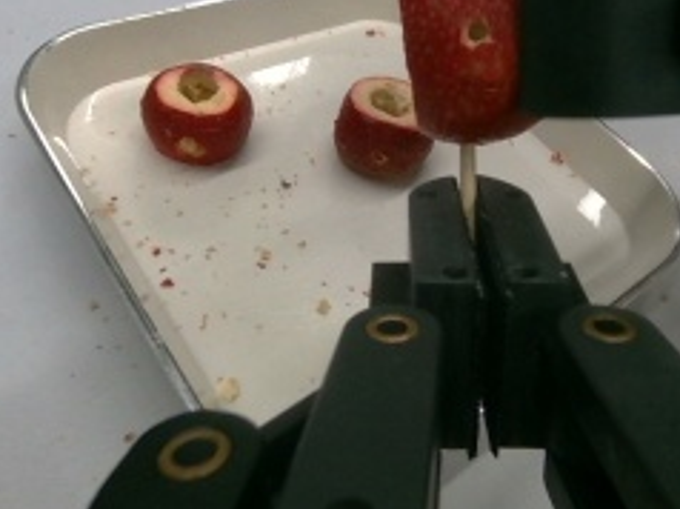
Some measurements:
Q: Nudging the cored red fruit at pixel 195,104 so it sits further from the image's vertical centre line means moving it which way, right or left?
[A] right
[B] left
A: [B]
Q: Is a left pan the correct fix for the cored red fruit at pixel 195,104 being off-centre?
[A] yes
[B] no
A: [A]
